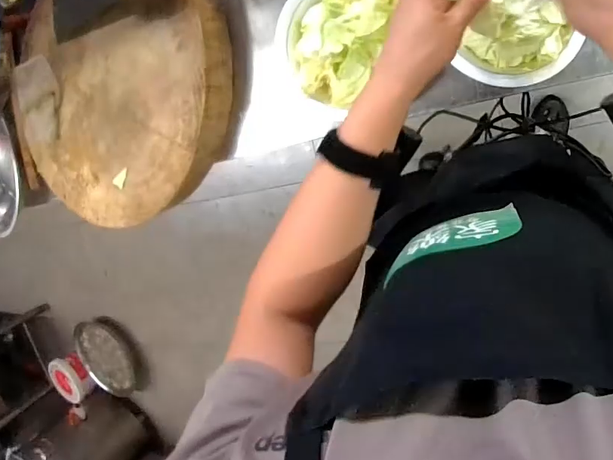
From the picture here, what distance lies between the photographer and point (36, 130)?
2.499 feet

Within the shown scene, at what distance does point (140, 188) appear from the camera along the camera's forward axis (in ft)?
2.285

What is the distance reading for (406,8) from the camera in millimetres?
333

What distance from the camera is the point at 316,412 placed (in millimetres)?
252

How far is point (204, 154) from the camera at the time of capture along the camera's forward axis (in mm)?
692

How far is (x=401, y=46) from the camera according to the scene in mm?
339

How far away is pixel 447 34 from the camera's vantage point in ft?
1.112

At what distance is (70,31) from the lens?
69.3 cm
